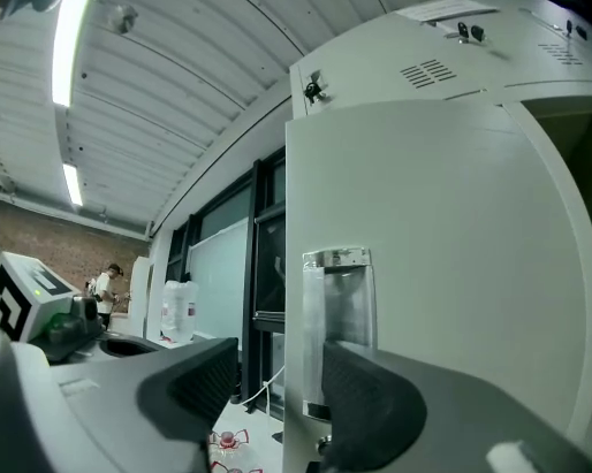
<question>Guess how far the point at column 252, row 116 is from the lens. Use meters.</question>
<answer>1.428 meters</answer>
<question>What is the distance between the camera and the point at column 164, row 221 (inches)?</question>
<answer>114.2 inches</answer>
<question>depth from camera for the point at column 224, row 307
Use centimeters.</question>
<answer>154.0 centimeters</answer>
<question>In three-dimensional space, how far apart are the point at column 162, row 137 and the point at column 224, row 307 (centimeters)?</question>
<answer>204.6 centimeters</answer>
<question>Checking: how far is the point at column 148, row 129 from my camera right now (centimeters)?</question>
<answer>137.8 centimeters</answer>
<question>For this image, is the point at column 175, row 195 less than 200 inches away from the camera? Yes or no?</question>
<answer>yes</answer>
